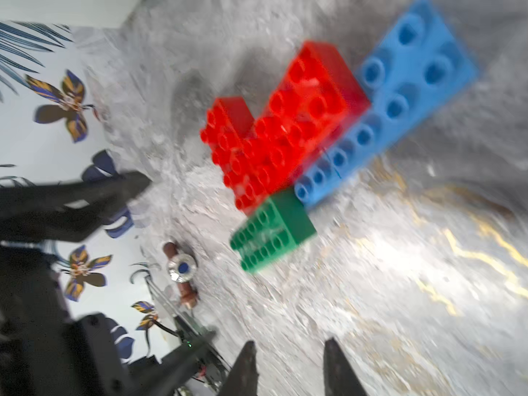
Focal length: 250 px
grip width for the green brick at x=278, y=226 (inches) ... 1.1
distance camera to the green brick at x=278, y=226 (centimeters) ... 14.1
